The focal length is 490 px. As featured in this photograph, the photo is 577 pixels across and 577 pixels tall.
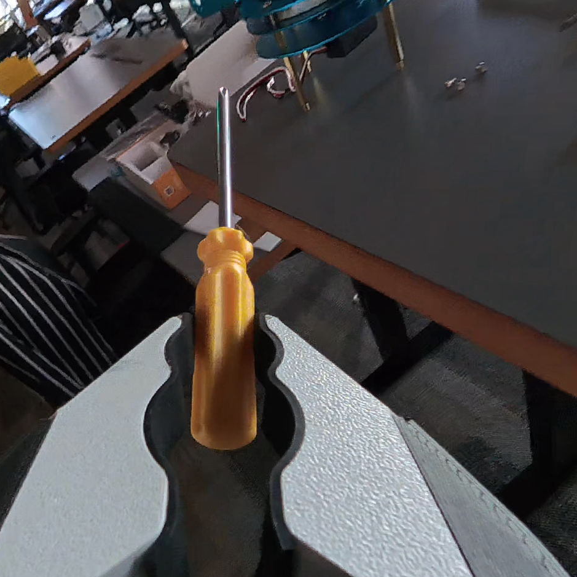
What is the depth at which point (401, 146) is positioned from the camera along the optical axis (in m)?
0.321

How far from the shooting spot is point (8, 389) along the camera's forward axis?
2324 millimetres

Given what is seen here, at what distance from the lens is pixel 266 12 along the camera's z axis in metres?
0.359

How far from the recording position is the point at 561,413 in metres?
0.973

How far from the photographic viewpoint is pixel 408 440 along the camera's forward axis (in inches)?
3.50

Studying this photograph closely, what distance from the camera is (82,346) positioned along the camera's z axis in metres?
1.297

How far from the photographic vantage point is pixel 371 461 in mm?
83

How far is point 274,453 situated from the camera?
58.26 inches
